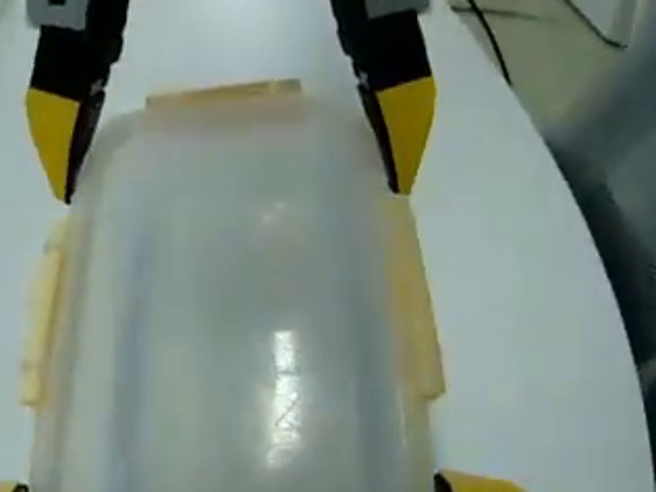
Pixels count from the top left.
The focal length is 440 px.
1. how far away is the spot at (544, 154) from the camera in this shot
0.262 meters.
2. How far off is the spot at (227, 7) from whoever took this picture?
0.333 meters.
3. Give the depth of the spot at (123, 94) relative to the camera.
0.270 meters.
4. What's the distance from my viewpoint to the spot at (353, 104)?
0.269 meters.
